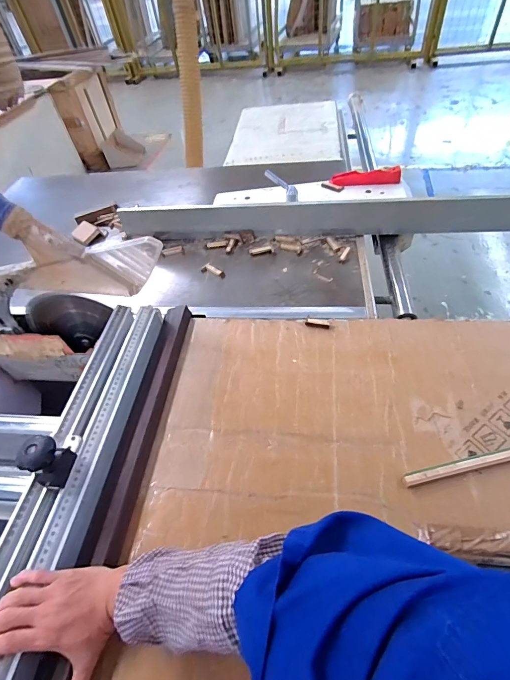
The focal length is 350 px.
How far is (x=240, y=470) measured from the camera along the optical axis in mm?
550

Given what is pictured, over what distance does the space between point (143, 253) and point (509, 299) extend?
2193mm

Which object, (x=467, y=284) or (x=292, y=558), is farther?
(x=467, y=284)

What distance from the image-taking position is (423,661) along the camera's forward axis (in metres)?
0.16

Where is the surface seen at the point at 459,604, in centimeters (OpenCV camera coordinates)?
(9.8, 12.6, 17.1)

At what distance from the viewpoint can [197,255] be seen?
930 millimetres

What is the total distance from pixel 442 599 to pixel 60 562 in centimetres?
47.2

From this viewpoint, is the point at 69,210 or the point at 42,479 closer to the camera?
the point at 42,479

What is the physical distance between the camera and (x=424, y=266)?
2153 mm

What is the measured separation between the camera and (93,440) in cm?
55.3

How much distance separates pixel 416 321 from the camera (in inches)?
27.81

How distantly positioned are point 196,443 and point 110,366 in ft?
0.71

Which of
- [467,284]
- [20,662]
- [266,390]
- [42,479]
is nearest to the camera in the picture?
[20,662]

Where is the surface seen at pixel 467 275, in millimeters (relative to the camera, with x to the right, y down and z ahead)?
(1322, -403, 2169)

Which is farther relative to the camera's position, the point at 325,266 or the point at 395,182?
the point at 395,182

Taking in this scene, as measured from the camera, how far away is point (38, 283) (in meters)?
0.74

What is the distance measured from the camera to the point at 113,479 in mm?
549

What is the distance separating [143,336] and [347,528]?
51.3 cm

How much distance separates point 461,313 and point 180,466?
6.390 feet

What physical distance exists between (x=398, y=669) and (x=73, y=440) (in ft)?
1.66

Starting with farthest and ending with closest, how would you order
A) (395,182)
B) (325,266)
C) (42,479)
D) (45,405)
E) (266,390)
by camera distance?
(45,405), (395,182), (325,266), (266,390), (42,479)

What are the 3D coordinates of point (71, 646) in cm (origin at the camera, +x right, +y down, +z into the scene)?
(-20.5, 34.2, 40.5)

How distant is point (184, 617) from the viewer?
1.073 feet
